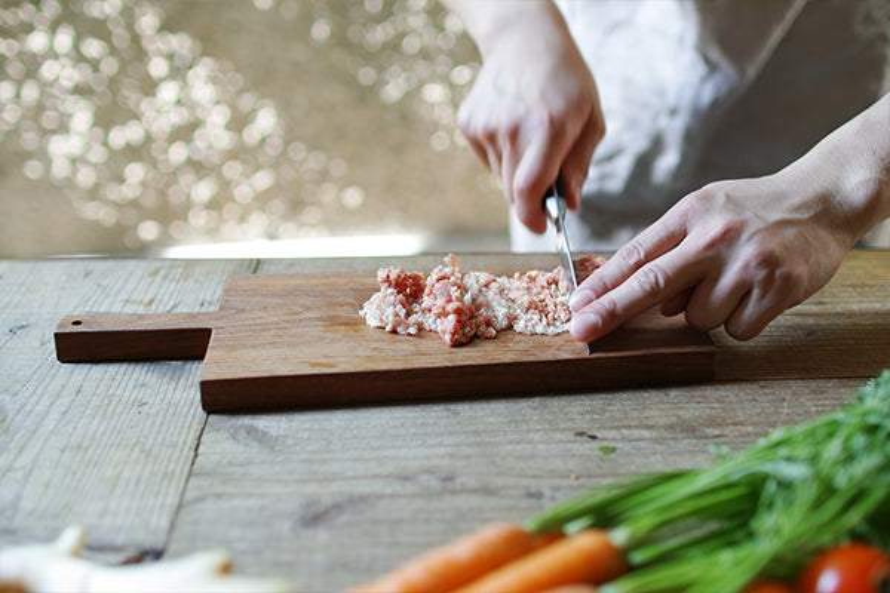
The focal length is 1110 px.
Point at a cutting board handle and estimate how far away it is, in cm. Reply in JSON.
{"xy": [135, 337], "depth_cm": 68.9}
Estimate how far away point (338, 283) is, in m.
0.746
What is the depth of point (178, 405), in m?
0.650
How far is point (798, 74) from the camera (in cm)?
88.9
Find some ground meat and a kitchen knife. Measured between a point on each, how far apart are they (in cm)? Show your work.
Ground meat: pixel (472, 303), depth ~ 70.2 cm
Kitchen knife: pixel (562, 236), depth ~ 72.8 cm
Gap across the image ~ 7.4 cm
Depth gap = 72.8 - 70.2 = 2.6 cm
Total distance = sqrt(gap across the image**2 + depth gap**2) = sqrt(7.4**2 + 2.6**2) = 7.8 cm
